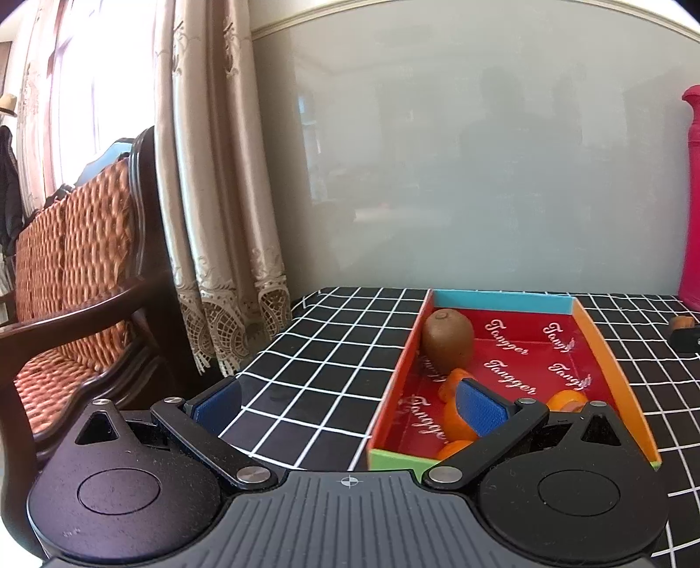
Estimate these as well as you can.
I wonder if the box at pixel (608,376) is further away from the camera than the kiwi at pixel (447,339).
A. Yes
B. No
B
How far does the camera sit from the curtain at pixel (219,209)?
A. 1.28 metres
B. 0.51 metres
C. 0.81 metres
D. 0.32 metres
B
How far back from the lens is the point at (599,341)?
A. 0.36 metres
B. 0.13 metres
C. 0.22 metres
D. 0.61 metres
C
Does the camera see the point at (400,157) from a shorter distance than the point at (295,244)?
A. No
B. Yes
B
Tell me how far into the scene the point at (418,237) sits, measured from the camera.
A. 0.54 metres
B. 1.16 metres
C. 2.48 metres
D. 0.25 metres
A
Which one is more distant from the lens: the point at (377,169) or the point at (281,339)?
A. the point at (281,339)
B. the point at (377,169)
B
What's the distance from my viewpoint to the point at (592,227)?
A. 0.14 metres
B. 0.42 metres
C. 0.20 metres
D. 0.29 metres
B
Roughly how far is the kiwi at pixel (447,339) from the curtain at pixel (219,209) in the actual scene?
A. 0.25 metres
B. 0.43 metres
C. 0.14 metres
D. 0.76 metres
B
